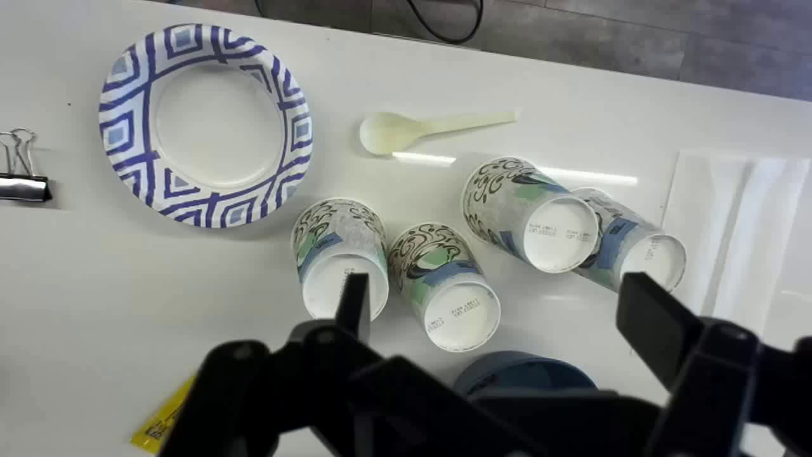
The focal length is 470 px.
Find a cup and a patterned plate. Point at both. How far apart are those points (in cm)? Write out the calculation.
Cup: at (435, 273), depth ≈ 35.9 cm
Patterned plate: at (190, 46), depth ≈ 34.0 cm
Difference across the image ≈ 24.6 cm
Depth difference = 35.9 - 34.0 = 1.9 cm
Straight-line distance = sqrt(difference across the image^2 + depth difference^2) = sqrt(24.6^2 + 1.9^2) = 24.7 cm
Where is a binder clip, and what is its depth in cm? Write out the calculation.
Position in the image: (23, 188)
Edge pixels: (26, 128), (26, 200)
Apparent span = 200 - 128 = 72 px
Actual span ≈ 5.6 cm
Depth = focal length * actual span / apparent span = 470 * 5.6 / 72 = 36.6 cm
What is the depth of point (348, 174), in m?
0.417
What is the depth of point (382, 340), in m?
0.470
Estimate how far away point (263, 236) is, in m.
0.418
